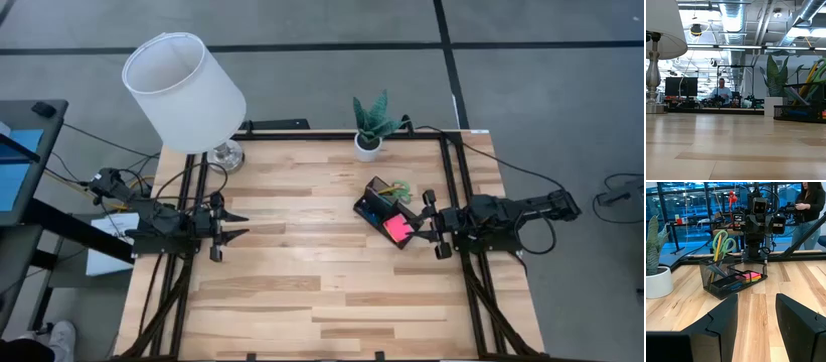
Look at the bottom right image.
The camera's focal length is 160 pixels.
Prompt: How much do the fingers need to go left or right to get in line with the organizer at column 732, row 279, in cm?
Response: 4.7 centimetres left.

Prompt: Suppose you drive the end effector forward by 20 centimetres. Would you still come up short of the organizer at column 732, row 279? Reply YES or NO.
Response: YES.

